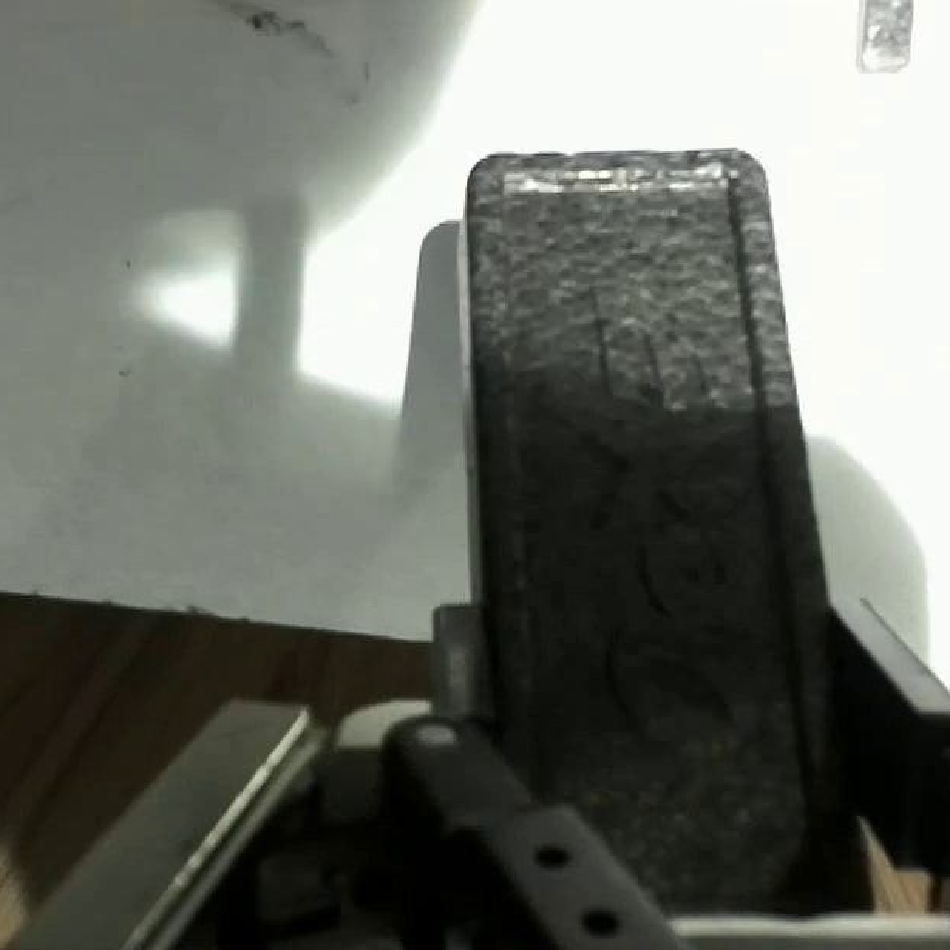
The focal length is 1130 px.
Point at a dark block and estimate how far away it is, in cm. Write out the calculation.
Location: (627, 339)
Endpoints: (473, 540), (814, 523)
Apparent span = sqrt((814 - 473)^2 + (540 - 523)^2) = 341 px
Physical span ≈ 4.8 cm
Depth = focal length * physical span / apparent span = 1130 * 4.8 / 341 = 15.9 cm
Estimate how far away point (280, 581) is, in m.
0.261
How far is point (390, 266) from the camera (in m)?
0.236
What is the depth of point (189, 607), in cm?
26.4
